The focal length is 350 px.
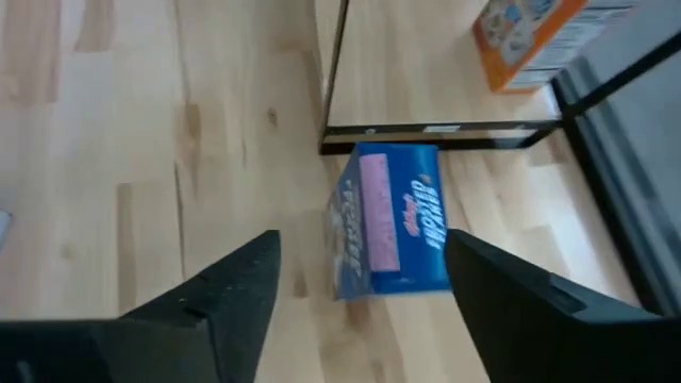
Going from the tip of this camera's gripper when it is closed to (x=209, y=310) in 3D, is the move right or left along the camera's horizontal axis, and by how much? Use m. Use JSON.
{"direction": "left", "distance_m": 0.033}

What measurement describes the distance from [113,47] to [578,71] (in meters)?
0.445

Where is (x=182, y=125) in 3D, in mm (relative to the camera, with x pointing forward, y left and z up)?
(292, 131, 53)

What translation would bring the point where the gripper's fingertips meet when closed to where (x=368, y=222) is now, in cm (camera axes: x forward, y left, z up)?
(4.9, -0.3, 0.3)

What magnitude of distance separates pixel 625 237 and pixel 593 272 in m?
0.042

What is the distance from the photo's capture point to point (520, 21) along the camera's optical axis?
0.248 metres

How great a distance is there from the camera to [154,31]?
1.044 ft

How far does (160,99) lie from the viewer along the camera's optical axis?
0.974 ft

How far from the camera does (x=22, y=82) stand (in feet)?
0.935

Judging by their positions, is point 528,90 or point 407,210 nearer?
point 407,210

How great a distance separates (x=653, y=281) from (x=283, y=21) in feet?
1.311

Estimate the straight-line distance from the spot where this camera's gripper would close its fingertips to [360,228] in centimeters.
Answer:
6.0

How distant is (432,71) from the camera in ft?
0.948

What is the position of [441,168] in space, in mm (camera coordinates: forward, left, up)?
(311, -91, 18)

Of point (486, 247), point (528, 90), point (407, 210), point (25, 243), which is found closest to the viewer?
point (486, 247)

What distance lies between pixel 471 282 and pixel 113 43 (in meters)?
0.356

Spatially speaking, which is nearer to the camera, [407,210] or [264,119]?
[407,210]

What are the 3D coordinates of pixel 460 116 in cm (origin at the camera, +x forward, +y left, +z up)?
(27.7, -9.6, 5.7)

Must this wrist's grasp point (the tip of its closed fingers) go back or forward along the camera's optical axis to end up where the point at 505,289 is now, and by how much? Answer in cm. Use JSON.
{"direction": "back", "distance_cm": 3.3}

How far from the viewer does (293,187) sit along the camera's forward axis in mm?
287

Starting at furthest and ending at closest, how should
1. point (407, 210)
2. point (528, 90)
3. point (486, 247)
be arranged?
point (528, 90) → point (407, 210) → point (486, 247)

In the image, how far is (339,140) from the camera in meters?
0.280

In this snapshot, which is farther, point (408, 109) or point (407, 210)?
point (408, 109)

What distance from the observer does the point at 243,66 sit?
0.318 meters

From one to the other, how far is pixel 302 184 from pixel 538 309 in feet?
0.769

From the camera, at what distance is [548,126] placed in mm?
293

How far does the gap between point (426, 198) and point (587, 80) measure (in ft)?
0.999
